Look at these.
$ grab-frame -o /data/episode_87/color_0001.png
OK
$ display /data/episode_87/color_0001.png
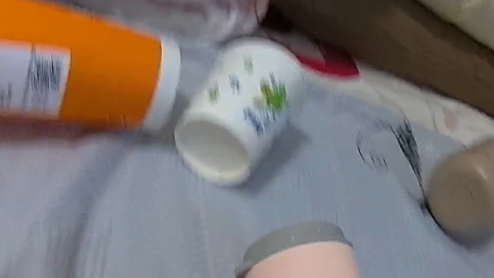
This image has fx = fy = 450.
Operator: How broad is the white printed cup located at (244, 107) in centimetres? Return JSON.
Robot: {"result_cm": 6.0}
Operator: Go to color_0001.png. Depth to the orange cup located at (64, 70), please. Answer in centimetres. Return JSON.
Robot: {"result_cm": 22.6}
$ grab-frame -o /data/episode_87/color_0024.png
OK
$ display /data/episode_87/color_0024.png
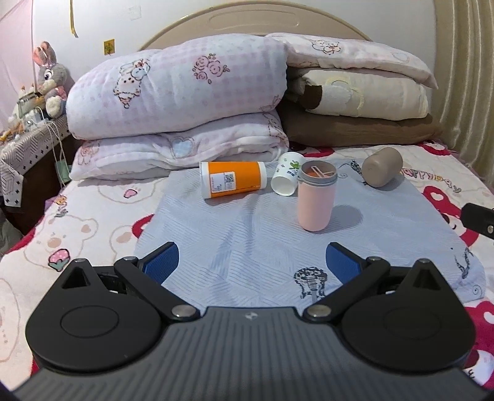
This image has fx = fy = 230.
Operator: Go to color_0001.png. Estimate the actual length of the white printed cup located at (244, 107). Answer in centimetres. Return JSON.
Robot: {"result_cm": 10.7}
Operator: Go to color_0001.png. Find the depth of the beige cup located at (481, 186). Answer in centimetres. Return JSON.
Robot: {"result_cm": 34.1}
